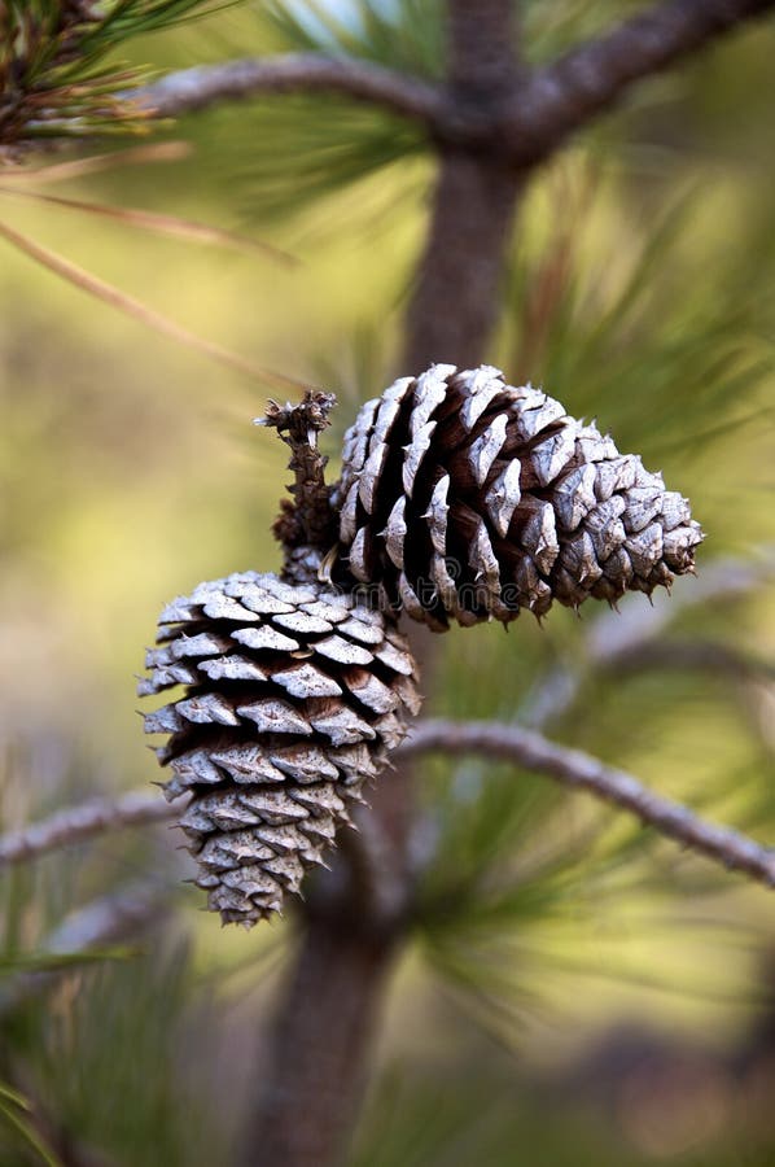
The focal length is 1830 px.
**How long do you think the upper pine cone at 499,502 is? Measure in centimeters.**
In the real world, the longest dimension of the upper pine cone at 499,502 is about 6.8 centimeters.

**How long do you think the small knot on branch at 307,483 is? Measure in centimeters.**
In the real world, the longest dimension of the small knot on branch at 307,483 is about 3.7 centimeters.

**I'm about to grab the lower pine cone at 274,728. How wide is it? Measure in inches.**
The lower pine cone at 274,728 is approximately 1.9 inches in width.

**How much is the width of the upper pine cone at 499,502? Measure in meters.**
The breadth of the upper pine cone at 499,502 is about 0.046 meters.

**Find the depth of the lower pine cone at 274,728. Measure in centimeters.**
The distance from the camera to the lower pine cone at 274,728 is 33.7 centimeters.

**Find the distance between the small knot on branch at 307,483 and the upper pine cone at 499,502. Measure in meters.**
The segment joining the small knot on branch at 307,483 and the upper pine cone at 499,502 has a length of 0.039 meters.

